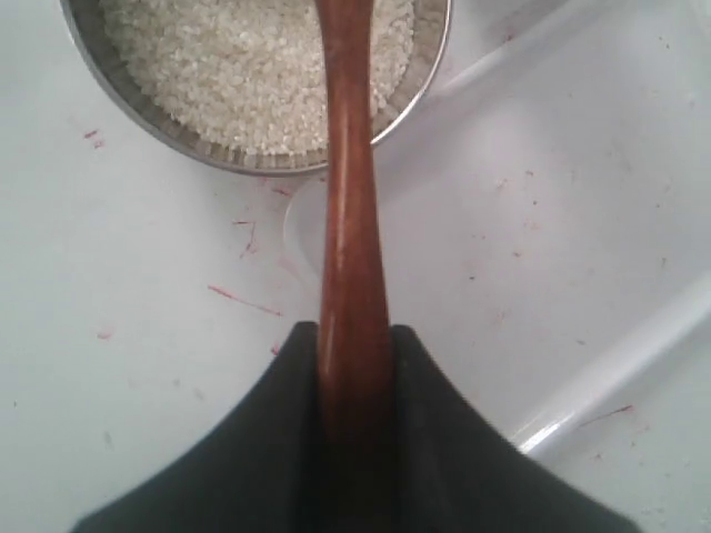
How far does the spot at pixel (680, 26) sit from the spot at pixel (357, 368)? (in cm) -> Just about 33.7 centimetres.
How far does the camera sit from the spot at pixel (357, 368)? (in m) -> 0.098 metres, roughly.
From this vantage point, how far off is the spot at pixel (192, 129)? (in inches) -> Roughly 8.7 inches.
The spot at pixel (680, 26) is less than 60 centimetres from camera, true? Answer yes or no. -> Yes.
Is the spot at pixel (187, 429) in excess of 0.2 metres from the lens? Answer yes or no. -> Yes.
